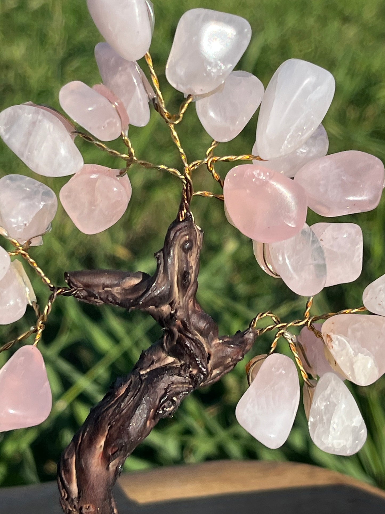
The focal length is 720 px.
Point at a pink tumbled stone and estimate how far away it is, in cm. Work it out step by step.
Position in the image: (271, 402)
Edges: (260, 442), (282, 355)
Apparent span = √((282 − 260)² + (442 − 355)²) = 90 px
True span ≈ 2.2 cm
Depth = focal length × true span / apparent span = 720 × 2.2 / 90 = 17.6 cm
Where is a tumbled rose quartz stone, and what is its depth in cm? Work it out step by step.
Position in the image: (293, 107)
Edges: (264, 158), (315, 65)
Apparent span = √((315 − 264)² + (158 − 65)²) = 106 px
True span ≈ 2.4 cm
Depth = focal length × true span / apparent span = 720 × 2.4 / 106 = 16.3 cm
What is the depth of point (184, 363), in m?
0.176
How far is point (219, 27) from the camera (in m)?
0.159
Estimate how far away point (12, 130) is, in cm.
16.3
